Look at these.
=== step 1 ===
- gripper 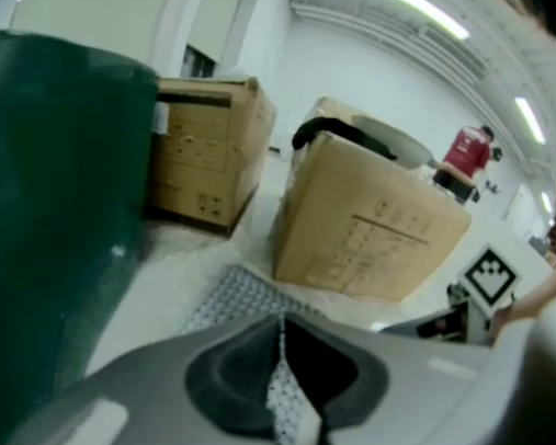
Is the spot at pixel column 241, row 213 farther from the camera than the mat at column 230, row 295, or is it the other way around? the spot at pixel column 241, row 213
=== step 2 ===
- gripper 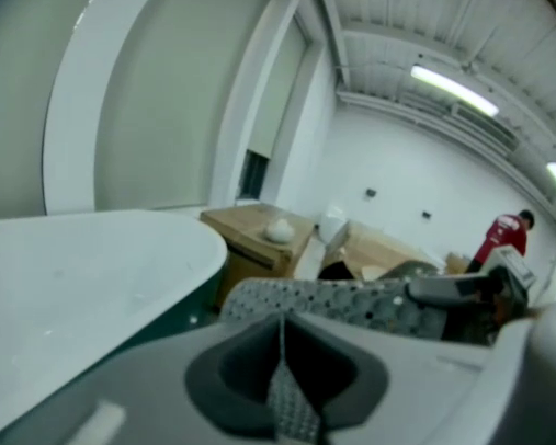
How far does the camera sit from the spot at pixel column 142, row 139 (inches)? roughly 26.7 inches
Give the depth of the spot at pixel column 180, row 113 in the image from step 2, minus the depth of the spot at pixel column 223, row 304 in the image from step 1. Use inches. 15.7 inches
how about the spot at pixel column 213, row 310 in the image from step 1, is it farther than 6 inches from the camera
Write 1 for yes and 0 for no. 1
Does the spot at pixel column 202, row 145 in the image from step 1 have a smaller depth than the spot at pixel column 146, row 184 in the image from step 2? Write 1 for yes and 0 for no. 1
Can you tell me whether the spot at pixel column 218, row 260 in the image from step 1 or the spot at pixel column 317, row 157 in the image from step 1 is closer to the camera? the spot at pixel column 317, row 157 in the image from step 1
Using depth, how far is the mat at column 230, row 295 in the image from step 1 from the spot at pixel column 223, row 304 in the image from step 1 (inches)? roughly 1.3 inches
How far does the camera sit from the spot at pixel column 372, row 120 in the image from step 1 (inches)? roughly 14.8 inches
